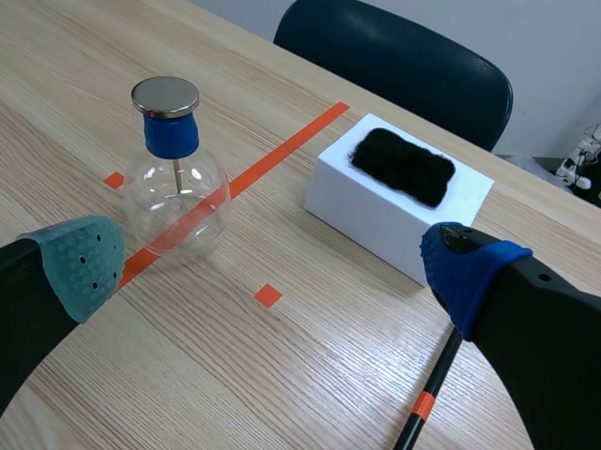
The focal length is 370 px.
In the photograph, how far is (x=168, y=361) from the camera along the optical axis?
29.9 centimetres

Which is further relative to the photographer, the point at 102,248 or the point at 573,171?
the point at 573,171

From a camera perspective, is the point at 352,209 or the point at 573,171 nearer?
the point at 352,209

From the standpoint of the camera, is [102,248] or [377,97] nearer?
[102,248]

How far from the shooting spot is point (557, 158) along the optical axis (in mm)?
1584

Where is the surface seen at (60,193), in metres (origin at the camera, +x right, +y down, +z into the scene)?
(-0.262, -0.031, 0.386)

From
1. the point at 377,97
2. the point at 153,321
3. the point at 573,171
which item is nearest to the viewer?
the point at 153,321

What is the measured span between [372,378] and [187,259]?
199 millimetres

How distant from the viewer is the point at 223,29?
659 mm

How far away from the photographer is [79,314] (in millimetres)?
95

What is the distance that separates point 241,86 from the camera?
554 mm

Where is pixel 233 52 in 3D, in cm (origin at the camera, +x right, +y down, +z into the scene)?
(-12.3, -28.8, 61.4)

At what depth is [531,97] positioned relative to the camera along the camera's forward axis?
54.37 inches

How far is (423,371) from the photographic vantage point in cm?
32.2

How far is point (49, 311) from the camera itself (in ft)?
0.28

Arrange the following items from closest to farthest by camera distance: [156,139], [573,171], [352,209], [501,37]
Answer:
1. [156,139]
2. [352,209]
3. [501,37]
4. [573,171]

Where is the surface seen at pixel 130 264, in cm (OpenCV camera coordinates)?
(-16.7, 4.0, 34.6)

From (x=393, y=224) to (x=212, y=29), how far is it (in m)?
0.53

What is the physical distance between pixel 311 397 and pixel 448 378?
0.12 metres

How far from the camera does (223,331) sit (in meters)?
0.32

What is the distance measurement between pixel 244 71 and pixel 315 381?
1.562 feet

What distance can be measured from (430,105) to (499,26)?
86.9 centimetres

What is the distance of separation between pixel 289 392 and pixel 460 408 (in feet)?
0.48
